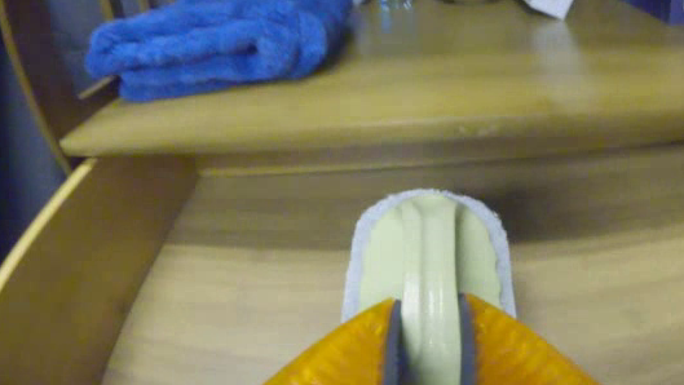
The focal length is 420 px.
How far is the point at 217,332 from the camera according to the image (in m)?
0.257

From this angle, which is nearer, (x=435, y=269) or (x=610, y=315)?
(x=435, y=269)

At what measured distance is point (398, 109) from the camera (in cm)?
20.3

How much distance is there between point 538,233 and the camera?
0.267 m

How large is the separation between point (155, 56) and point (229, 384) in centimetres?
23.2

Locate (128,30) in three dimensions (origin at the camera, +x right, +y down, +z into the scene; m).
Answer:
(-0.157, -0.121, 0.251)

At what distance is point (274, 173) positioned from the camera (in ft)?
1.257

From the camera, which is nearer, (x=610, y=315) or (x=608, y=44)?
(x=610, y=315)

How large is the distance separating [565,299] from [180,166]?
328mm

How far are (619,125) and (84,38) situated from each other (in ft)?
2.369

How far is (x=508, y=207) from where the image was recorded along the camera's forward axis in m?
0.294

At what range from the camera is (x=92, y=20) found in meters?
0.270

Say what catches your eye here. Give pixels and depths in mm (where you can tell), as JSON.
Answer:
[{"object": "pale green brush", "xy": [429, 262], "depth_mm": 146}, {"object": "countertop", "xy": [501, 94], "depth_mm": 198}, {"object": "wooden drawer", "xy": [61, 282]}, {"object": "folded blue towel", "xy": [223, 35], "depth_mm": 232}]

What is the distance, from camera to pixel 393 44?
11.42 inches

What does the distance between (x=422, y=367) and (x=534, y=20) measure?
12.62 inches

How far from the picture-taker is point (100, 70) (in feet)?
0.855

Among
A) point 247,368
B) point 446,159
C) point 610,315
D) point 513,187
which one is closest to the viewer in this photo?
point 610,315

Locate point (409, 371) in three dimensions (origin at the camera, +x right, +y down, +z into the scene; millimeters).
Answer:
(17, 63, 118)
